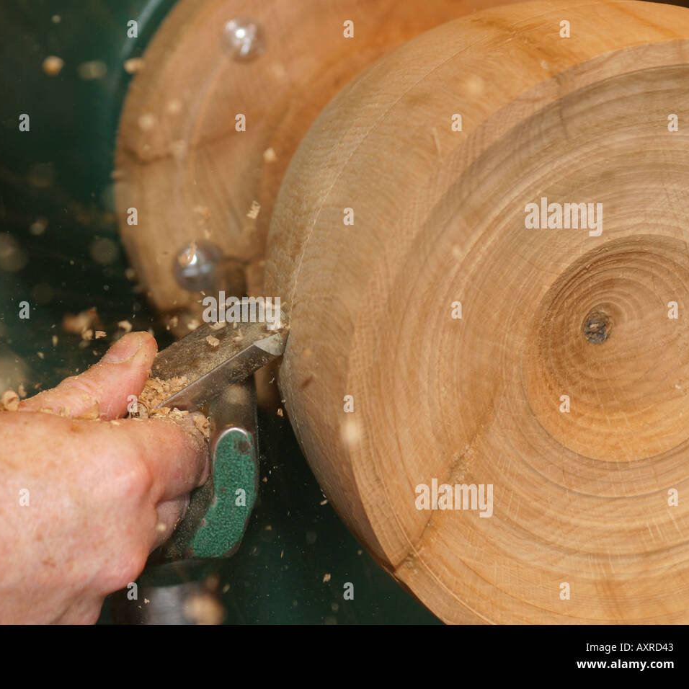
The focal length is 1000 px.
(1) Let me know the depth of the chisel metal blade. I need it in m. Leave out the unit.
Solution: 0.355
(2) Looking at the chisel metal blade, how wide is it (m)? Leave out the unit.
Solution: 0.024
